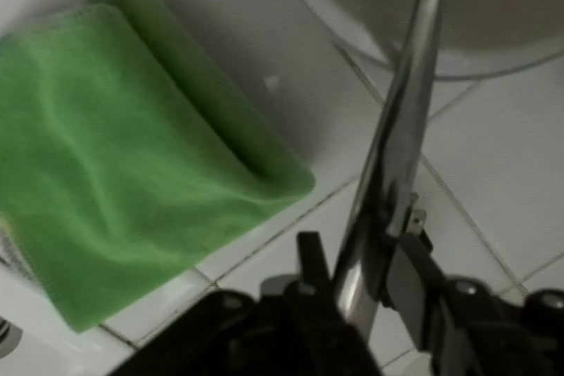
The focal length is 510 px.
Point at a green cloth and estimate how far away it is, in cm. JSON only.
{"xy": [133, 164], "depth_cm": 18.0}
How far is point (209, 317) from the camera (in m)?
0.114
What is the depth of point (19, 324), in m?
0.245
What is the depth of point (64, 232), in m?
0.211
